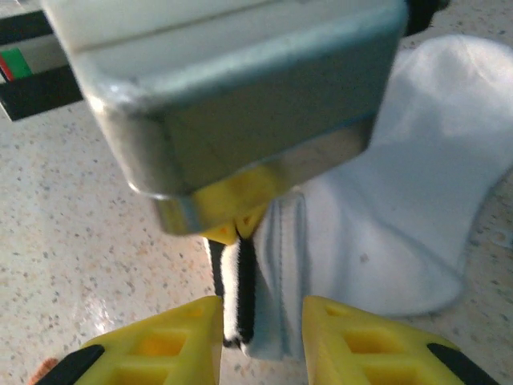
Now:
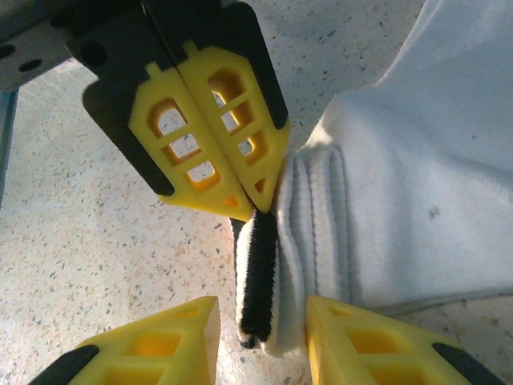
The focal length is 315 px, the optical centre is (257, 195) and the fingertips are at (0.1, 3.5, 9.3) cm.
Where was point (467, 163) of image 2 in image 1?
[389, 227]
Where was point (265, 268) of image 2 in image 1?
[250, 285]
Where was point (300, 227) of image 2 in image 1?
[271, 256]
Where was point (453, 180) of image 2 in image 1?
[379, 238]
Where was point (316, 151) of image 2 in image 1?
[287, 197]
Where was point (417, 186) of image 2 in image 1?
[355, 238]
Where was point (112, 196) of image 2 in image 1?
[62, 182]
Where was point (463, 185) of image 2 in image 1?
[385, 242]
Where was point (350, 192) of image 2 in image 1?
[309, 234]
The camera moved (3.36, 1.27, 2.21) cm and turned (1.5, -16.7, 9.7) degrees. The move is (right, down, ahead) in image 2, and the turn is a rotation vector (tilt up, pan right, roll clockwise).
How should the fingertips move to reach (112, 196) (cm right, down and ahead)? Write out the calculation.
Same point in image 1: (62, 182)
Lens distortion: small
With the camera's turn undone = (62, 182) rotated by (-1.5, 16.7, -9.7) degrees = (173, 213)
Parallax in x = 173 - 112 = 61 px
Pixels from centre = 173 - 257 = -84 px
Depth = (focal length × move right - pixels from centre × move ahead) / parallax = (315 × 3.36 - (-84) × 2.21) / 61 = (1058.4 - (-185.64)) / 61 = 1244.04 / 61 = 20.4 cm
Right of the camera = (x - centre x) × depth / focal length = (112 - 257) × 20.4 / 315 = -9.4 cm
Down from the camera = (y - centre y) × depth / focal length = (196 - 195) × 20.4 / 315 = 0.1 cm
From the fingertips = (right, down, depth) - fingertips = (-9.4, 0.1, 20.4) - (0.1, 3.5, 9.3) = (-9.5, -3.4, 11.1) cm
Between the fingers? no
